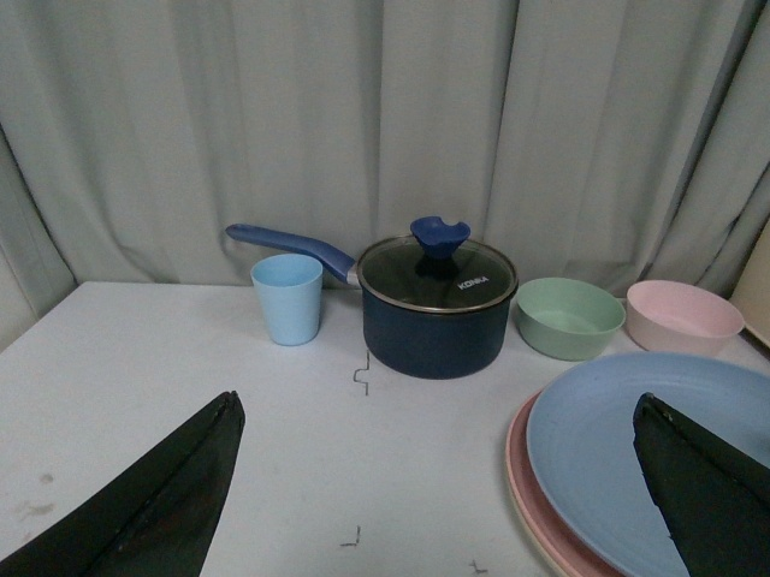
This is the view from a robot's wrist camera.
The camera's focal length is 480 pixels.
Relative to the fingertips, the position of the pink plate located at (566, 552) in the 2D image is lower.
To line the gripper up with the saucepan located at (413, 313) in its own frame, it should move 1 inch to the right and 7 inches down.
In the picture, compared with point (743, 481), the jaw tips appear higher.
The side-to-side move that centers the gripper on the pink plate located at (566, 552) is 4 inches to the right.
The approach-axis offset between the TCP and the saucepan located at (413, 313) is 12 inches.
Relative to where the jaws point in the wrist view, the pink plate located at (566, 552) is 9 inches down.
